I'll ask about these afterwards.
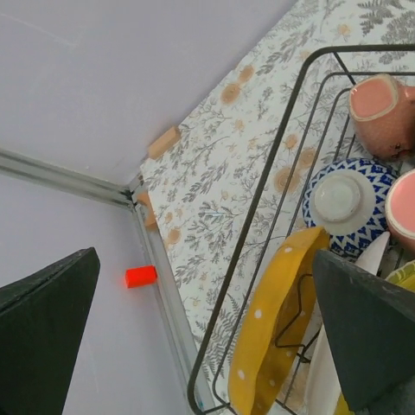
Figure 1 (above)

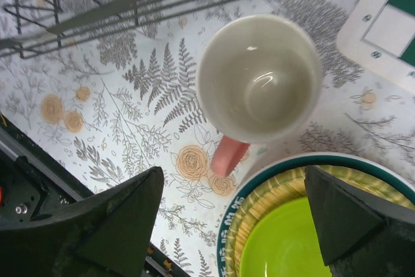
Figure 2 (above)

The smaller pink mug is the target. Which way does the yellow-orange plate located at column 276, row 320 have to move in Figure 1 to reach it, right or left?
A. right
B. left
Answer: A.
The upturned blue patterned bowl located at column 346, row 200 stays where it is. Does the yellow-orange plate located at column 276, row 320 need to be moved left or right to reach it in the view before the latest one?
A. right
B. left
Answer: A.
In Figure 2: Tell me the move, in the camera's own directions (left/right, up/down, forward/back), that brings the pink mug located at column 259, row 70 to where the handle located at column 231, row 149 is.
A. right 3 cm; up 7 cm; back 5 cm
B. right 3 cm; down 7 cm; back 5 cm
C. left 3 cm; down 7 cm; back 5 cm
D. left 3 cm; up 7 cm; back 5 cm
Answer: C.
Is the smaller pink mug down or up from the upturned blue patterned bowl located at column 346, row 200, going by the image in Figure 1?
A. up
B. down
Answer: A.
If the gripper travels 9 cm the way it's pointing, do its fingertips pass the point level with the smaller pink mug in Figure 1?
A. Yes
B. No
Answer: B.
